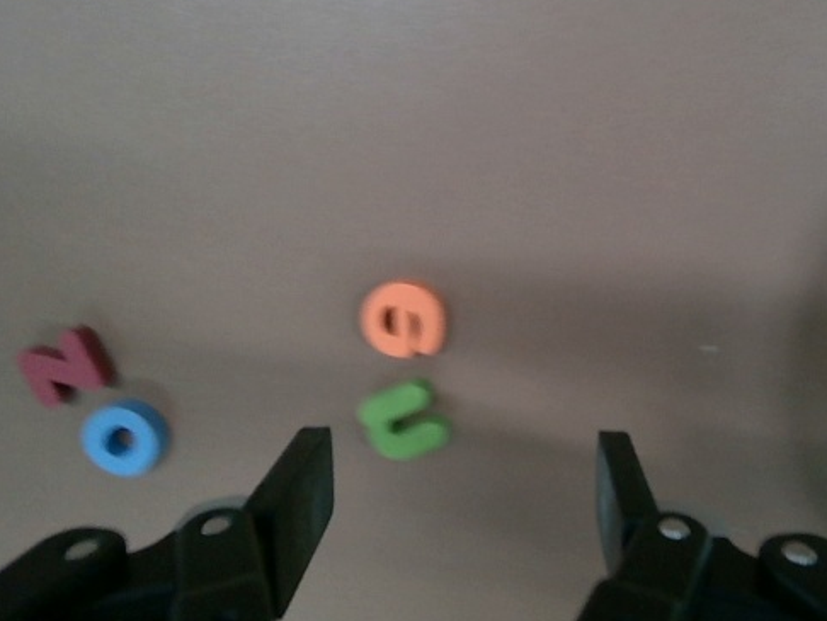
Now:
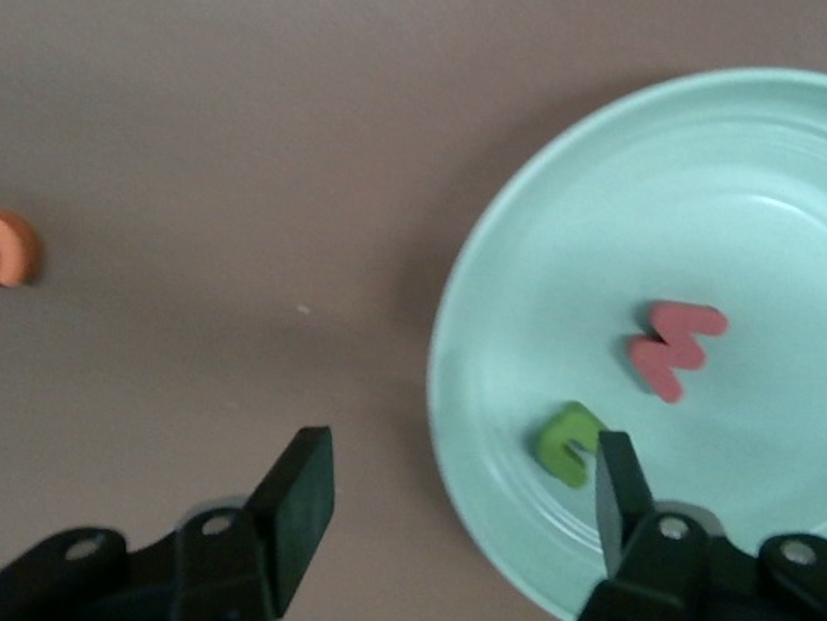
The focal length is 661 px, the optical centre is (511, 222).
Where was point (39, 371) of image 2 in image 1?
[451, 436]
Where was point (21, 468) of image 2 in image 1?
[432, 534]
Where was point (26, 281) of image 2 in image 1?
[443, 351]
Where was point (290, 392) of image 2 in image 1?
[701, 438]
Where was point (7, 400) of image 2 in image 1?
[419, 467]
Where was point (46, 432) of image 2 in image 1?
[457, 497]
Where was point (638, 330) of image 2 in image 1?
out of view
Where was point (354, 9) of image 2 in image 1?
[765, 51]
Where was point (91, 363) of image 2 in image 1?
[502, 424]
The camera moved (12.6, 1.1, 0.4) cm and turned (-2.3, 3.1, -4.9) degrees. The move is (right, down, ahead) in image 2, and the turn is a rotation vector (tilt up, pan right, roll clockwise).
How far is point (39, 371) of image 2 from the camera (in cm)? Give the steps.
Match in image 1: (451, 436)
Lens distortion: small
Corrected for the turn = (451, 436) rotated by (2.3, -3.1, 4.9) degrees = (399, 401)
Parallax in x = 399 − 39 = 360 px
Pixels from centre = 399 − 511 = -112 px
Depth = (focal length × move right − pixels from centre × move ahead) / parallax = (661 × 12.6 − (-112) × 0.4) / 360 = (8328.6 − (-44.8)) / 360 = 8373.4 / 360 = 23.3 cm
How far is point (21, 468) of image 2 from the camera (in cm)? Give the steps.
Match in image 1: (432, 534)
Lens distortion: small
Corrected for the turn = (432, 534) rotated by (2.3, -3.1, 4.9) degrees = (372, 496)
Parallax in x = 372 − 21 = 351 px
Pixels from centre = 372 − 511 = -139 px
Depth = (focal length × move right − pixels from centre × move ahead) / parallax = (661 × 12.6 − (-139) × 0.4) / 351 = (8328.6 − (-55.6)) / 351 = 8384.2 / 351 = 23.9 cm
